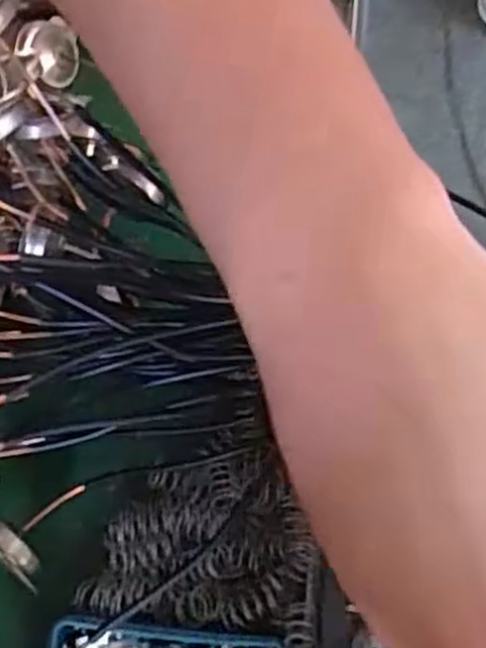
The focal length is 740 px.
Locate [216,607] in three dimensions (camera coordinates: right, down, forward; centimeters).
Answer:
(-0.8, 8.6, 24.1)

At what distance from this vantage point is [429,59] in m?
0.310

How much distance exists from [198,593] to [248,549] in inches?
0.77

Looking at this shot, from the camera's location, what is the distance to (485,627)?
0.446 feet

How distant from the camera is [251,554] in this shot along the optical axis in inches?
9.57

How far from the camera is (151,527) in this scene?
251 millimetres

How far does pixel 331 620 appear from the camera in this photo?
0.231m

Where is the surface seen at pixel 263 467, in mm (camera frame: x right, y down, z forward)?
(7, 46, 252)

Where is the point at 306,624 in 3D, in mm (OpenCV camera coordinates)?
(20, 89, 233)

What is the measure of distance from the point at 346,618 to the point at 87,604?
8.0 centimetres

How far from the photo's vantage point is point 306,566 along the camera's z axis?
236mm

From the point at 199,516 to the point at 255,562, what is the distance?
0.024m

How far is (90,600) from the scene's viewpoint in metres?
0.245

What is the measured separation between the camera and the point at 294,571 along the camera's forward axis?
237 mm

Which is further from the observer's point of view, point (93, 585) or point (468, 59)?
point (468, 59)

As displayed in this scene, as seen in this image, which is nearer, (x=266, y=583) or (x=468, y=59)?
(x=266, y=583)

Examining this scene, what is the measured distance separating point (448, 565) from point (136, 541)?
134 mm

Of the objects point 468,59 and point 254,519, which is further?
point 468,59

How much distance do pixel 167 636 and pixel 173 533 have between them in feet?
0.098

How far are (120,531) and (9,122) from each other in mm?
135

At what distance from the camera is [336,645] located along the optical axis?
9.03 inches
